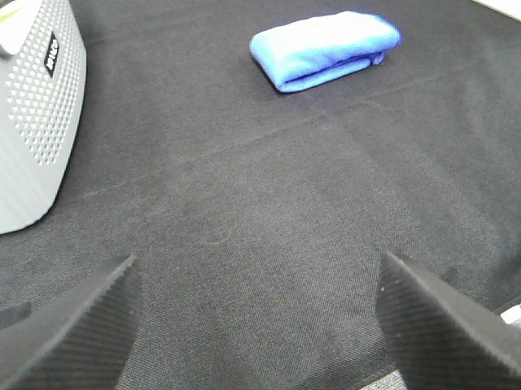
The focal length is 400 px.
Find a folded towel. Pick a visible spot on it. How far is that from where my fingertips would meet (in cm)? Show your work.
Where the fingertips would meet: pixel (258, 282), depth ≈ 12.1 cm
Folded towel: pixel (326, 47), depth ≈ 52.8 cm
Forward = object depth - fingertip depth = 52.8 - 12.1 = 40.7 cm
Right of the fingertips ≈ 8.8 cm
Down from the fingertips ≈ -20.2 cm
Distance = √(forward² + right² + down²) = √(40.7² + 8.8² + (-20.2)²) = 46.3 cm
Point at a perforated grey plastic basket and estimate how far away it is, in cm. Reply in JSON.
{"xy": [33, 123], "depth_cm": 38.7}
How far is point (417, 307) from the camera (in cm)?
9.6
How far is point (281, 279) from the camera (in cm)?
37.7
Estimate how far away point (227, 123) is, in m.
0.507
